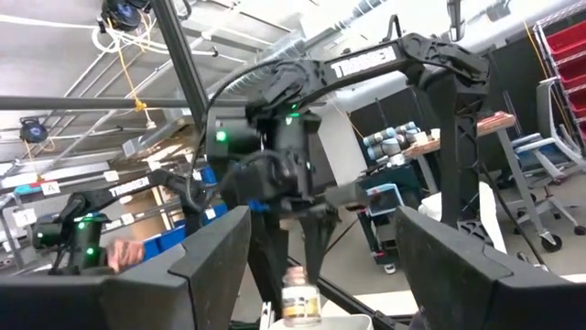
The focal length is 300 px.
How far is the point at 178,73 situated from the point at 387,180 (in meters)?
2.34

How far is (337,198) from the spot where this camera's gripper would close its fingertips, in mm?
201

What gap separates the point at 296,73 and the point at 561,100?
419.6 cm

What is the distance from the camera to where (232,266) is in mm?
84

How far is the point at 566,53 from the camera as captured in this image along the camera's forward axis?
3230 mm

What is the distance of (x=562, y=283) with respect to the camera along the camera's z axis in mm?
53

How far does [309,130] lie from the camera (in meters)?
0.40

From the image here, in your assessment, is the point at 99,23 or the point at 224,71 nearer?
the point at 99,23

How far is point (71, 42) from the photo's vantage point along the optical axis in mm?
3174

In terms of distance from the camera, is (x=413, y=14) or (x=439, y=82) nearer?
(x=439, y=82)

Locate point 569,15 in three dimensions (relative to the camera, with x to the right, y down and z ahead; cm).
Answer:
(306.0, -168.7, 326.1)

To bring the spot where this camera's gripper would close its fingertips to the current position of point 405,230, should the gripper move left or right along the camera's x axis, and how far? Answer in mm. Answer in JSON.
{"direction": "right", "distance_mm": 25}

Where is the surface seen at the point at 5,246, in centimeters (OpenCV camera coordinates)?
(-281.9, 77.5, 285.6)

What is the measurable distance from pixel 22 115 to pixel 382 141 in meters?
4.86

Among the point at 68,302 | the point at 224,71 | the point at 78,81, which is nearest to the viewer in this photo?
the point at 68,302

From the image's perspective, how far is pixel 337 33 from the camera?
13.049 ft

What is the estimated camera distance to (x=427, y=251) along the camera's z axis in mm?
83

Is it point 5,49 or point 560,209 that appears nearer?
point 560,209

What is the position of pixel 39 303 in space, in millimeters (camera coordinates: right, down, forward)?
(-31, 16, 35)

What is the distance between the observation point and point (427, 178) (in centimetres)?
255.6

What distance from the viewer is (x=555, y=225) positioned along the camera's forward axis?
7.870 ft

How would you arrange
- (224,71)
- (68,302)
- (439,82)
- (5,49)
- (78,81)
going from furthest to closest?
(224,71) > (78,81) > (5,49) > (439,82) > (68,302)

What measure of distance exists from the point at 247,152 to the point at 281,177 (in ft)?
0.27

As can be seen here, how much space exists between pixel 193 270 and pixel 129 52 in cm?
425.0

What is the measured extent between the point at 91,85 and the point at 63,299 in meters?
4.78

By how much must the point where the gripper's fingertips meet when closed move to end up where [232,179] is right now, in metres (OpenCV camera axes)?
(-0.081, -0.004, 0.226)

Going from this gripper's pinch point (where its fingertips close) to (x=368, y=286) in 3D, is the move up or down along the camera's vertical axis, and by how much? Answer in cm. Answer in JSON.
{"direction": "down", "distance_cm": 100.7}
